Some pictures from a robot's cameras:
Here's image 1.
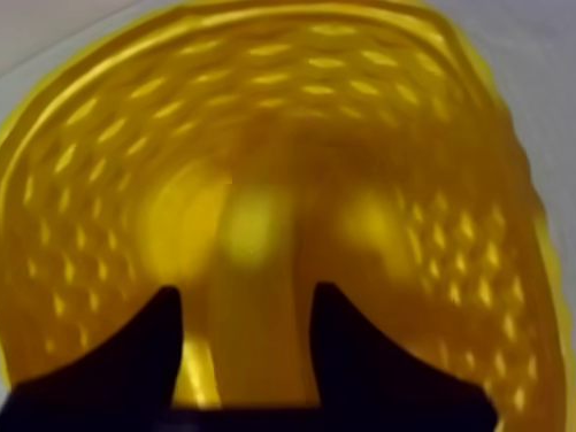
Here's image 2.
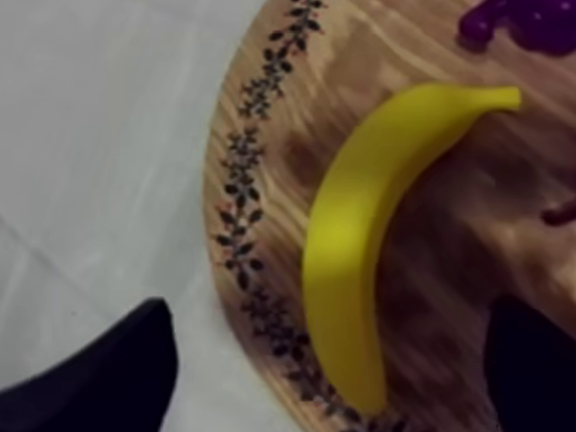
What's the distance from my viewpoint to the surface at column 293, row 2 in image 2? 26.7 cm
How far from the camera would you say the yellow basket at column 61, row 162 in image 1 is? 16.2 cm
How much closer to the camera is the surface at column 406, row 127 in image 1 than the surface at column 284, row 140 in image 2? 8.0 cm
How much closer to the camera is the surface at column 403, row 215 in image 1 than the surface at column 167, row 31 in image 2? 10.1 cm
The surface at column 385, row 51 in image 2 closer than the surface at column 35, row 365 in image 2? Yes
